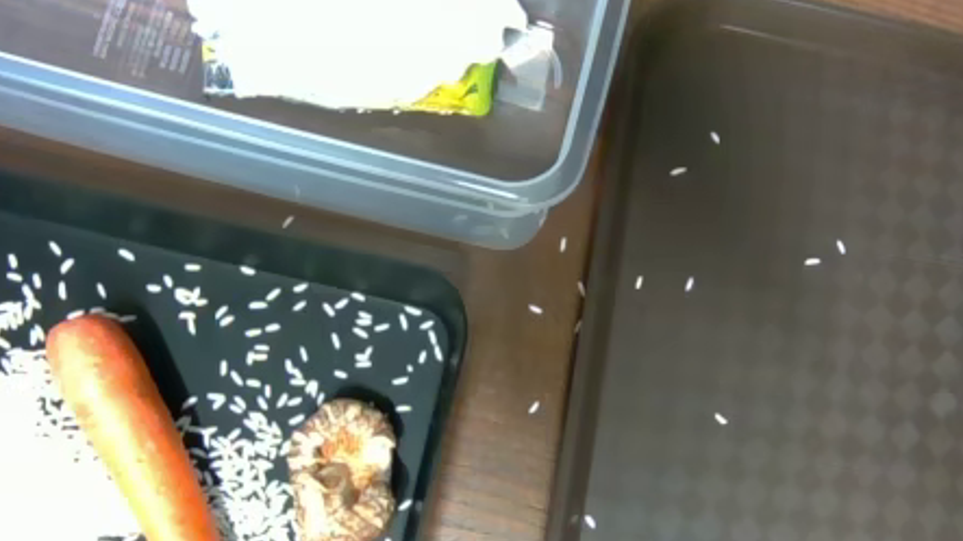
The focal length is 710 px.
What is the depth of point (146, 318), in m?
0.293
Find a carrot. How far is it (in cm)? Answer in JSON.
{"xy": [94, 357], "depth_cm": 26.5}
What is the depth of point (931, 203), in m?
0.341
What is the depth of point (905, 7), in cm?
35.5
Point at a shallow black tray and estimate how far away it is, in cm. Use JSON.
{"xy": [901, 366], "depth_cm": 33.1}
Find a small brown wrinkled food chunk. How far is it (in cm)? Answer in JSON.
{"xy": [342, 442], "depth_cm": 28.2}
